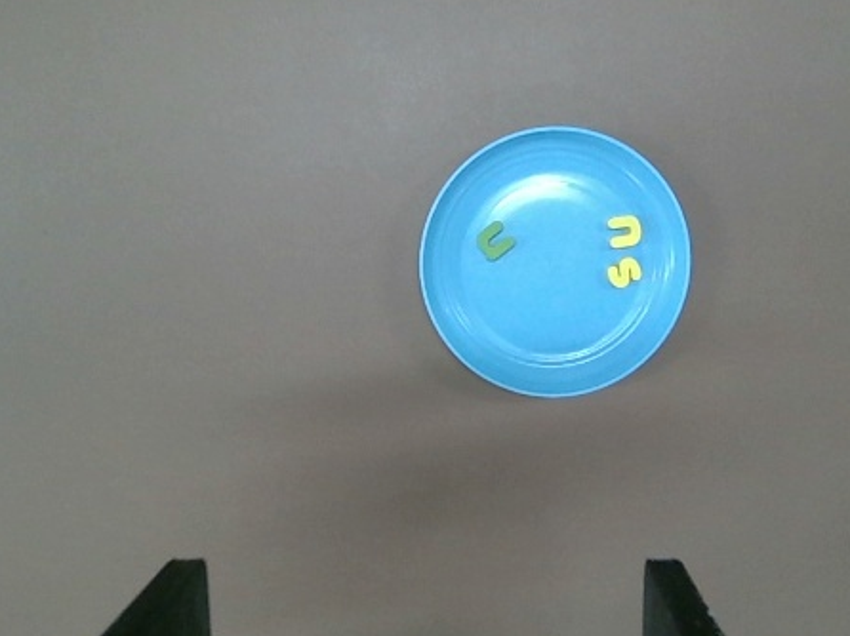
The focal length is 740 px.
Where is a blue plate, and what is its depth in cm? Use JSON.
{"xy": [555, 238], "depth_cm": 55.3}
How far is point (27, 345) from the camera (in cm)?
56.0
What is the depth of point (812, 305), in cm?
56.8
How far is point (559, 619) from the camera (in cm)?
59.7
